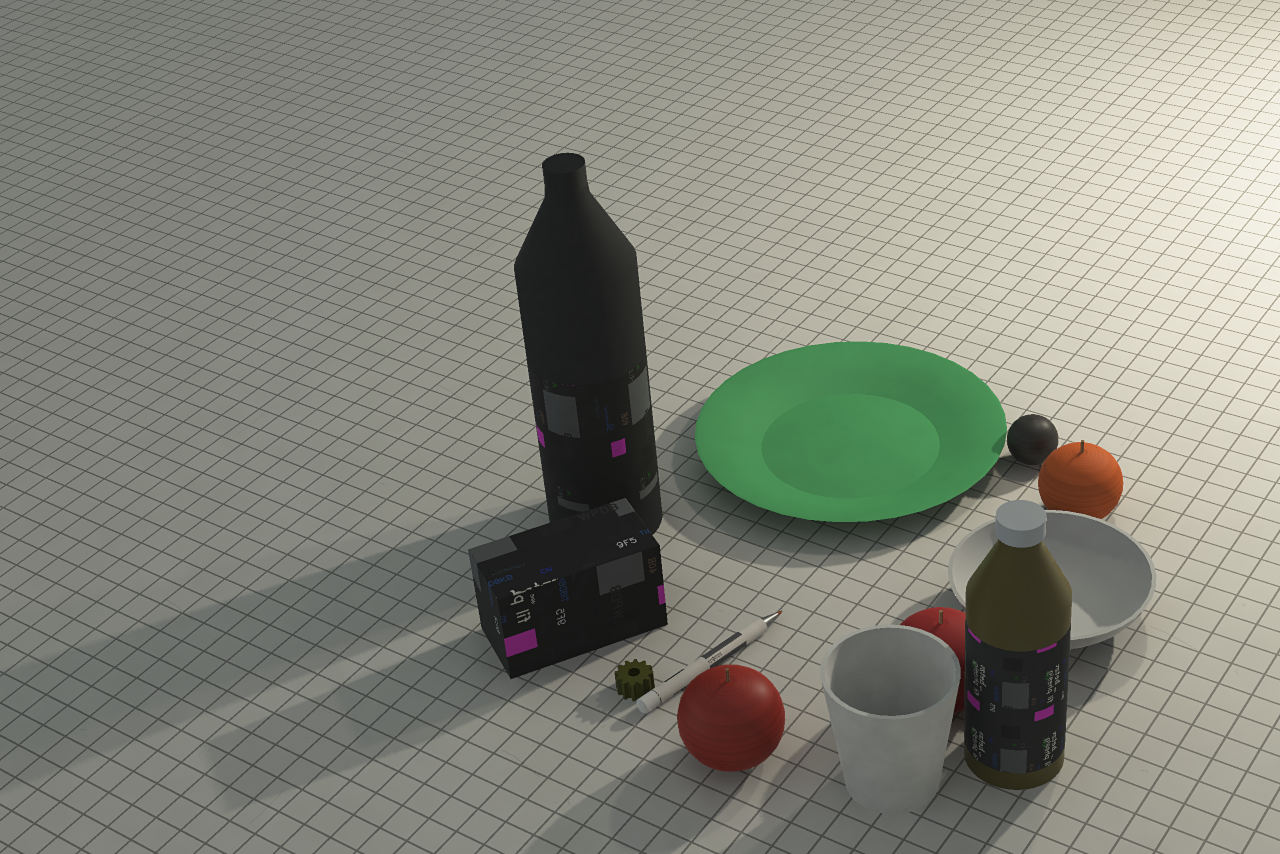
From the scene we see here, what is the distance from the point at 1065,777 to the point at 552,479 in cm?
44.1

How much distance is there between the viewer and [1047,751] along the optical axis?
4.232ft

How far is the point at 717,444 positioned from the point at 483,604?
10.55 inches

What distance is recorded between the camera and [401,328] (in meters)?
1.83

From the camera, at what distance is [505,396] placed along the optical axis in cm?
172.4

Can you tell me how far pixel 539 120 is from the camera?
7.042 ft

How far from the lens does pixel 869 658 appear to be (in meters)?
1.31

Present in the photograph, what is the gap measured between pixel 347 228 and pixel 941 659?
0.92 metres

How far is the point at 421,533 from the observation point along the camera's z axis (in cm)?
157.8

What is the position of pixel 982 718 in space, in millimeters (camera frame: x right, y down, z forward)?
(217, 185, 1282)

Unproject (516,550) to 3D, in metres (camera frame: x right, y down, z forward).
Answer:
(-0.087, 0.087, 1.429)

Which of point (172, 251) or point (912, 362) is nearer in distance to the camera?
point (912, 362)

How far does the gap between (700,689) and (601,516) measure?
18.6cm

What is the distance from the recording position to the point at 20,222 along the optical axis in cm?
205.8

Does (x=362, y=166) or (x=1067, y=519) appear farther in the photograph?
(x=362, y=166)

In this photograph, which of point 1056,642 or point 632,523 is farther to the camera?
point 632,523

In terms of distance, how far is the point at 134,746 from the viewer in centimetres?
140.8
